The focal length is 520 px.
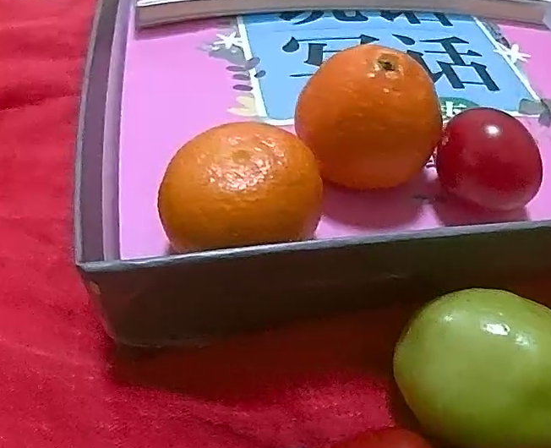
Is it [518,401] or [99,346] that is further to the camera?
[99,346]

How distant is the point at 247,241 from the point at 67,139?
96 mm

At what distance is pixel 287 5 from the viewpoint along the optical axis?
0.711 feet

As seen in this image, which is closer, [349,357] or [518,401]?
[518,401]

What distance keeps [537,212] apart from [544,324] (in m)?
0.060

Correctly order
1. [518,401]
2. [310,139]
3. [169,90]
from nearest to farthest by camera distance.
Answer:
1. [518,401]
2. [310,139]
3. [169,90]

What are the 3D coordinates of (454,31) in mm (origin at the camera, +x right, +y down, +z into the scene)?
(77, -92, 221)

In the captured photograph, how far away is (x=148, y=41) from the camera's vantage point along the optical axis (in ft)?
0.667

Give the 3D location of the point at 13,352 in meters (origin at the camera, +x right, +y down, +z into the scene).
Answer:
(-0.068, 0.028, 0.118)

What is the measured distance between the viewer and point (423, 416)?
10.8 cm

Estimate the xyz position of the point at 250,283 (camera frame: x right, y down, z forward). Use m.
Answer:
(-0.005, 0.012, 0.109)

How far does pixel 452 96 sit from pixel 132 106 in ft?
0.381

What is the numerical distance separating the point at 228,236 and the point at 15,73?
5.68 inches

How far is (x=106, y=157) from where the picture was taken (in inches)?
5.76

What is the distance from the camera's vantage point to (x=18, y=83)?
18.9 centimetres

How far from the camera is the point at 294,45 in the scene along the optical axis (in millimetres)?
202

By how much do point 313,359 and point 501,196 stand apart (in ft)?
0.225

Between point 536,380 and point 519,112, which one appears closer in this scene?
point 536,380

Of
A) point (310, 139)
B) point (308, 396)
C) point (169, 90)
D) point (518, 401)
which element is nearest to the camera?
point (518, 401)

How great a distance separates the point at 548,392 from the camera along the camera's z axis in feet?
0.315

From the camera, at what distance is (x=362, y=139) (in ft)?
0.434

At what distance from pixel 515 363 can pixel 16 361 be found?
0.118 metres

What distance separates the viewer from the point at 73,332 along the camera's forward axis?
124 mm
